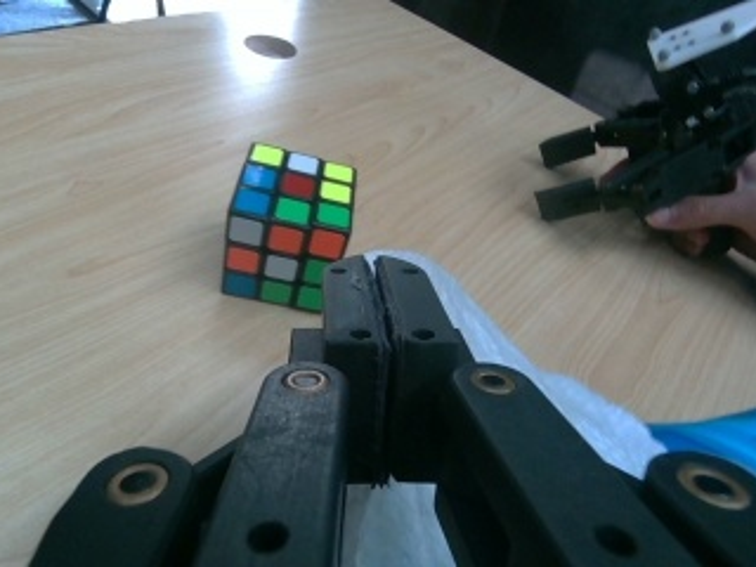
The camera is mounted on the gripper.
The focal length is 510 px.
What distance separates the scrambled puzzle cube from the camera? Use cm. Answer in JSON.
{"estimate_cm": 23.5}
Tell me if the scrambled puzzle cube is wider than 2.7 centimeters. Answer in JSON.
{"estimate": true}
